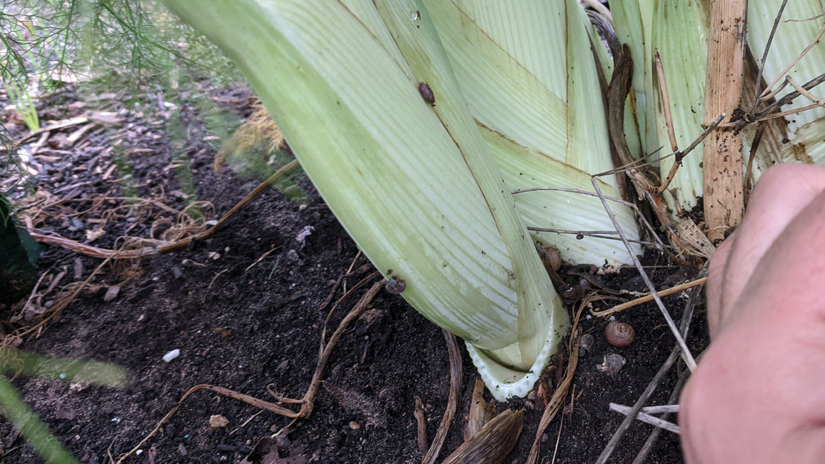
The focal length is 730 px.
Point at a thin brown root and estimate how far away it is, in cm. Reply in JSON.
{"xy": [166, 245], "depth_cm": 28.4}
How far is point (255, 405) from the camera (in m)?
0.22
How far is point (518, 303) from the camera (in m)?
0.19
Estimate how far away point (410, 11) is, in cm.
17.9
